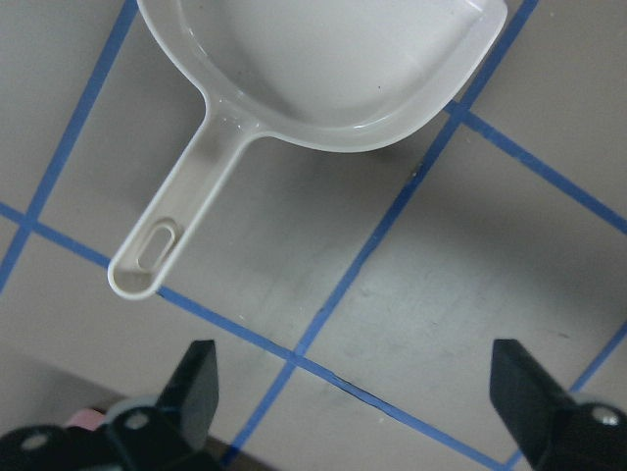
### Which of these is closer to the viewer: point x=245, y=336 or point x=445, y=91?
A: point x=245, y=336
B: point x=445, y=91
B

### Depth ordering question: point x=50, y=99 in front of point x=438, y=301 relative to the camera?
A: No
B: Yes
B

### Could you work out the distance between point x=445, y=91 and point x=606, y=157?
A: 3 inches
B: 11 inches
C: 2 inches
D: 6 inches
D

### Which one is less deep in the scene, point x=109, y=402 or point x=390, y=124?
A: point x=109, y=402
B: point x=390, y=124
B

